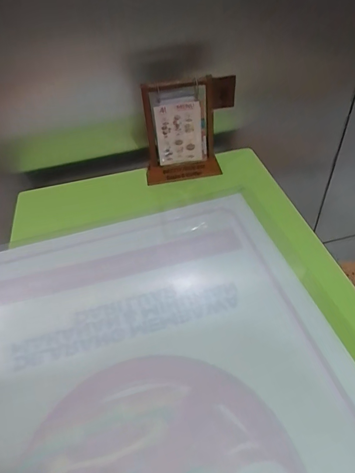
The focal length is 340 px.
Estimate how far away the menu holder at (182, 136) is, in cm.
77.3
